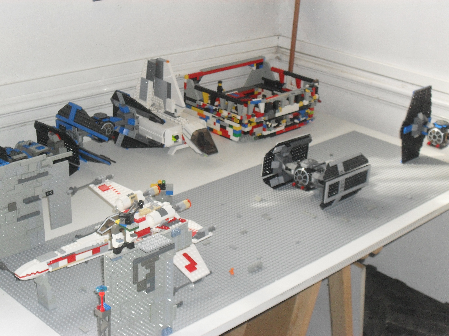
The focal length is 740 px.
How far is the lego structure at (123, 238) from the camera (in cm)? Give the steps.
Edges: (16, 269), (210, 272)
Real span ≈ 33.8 cm
Apparent span = √((210 − 16)² + (272 − 269)²) = 194 px
Depth = focal length × real span / apparent span = 740 × 33.8 / 194 = 128.9 cm
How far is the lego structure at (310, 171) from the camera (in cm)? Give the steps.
Edges: (266, 152), (363, 187)
Real span ≈ 23.2 cm
Apparent span = √((363 − 266)² + (187 − 152)²) = 103 px
Depth = focal length × real span / apparent span = 740 × 23.2 / 103 = 166.7 cm
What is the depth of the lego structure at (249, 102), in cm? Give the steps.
Edges: (186, 107), (317, 79)
Real span ≈ 38.3 cm
Apparent span = √((317 − 186)² + (107 − 79)²) = 134 px
Depth = focal length × real span / apparent span = 740 × 38.3 / 134 = 211.5 cm
